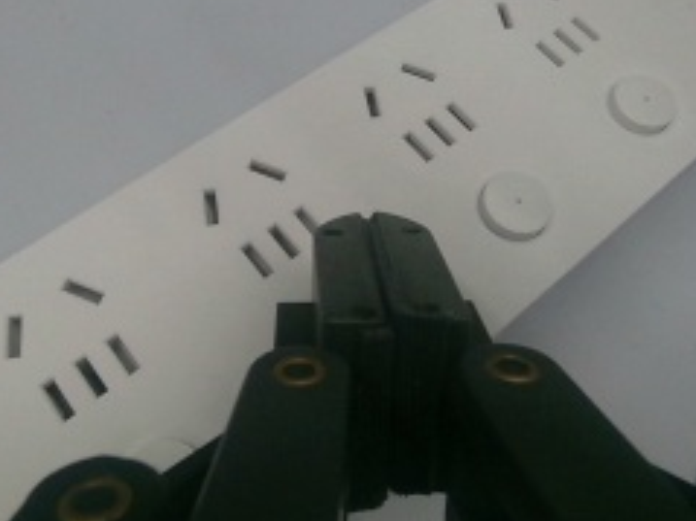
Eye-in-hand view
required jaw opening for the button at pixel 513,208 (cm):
1.5
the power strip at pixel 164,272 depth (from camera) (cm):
11.6
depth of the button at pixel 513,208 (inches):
4.9
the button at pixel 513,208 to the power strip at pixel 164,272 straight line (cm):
6.9
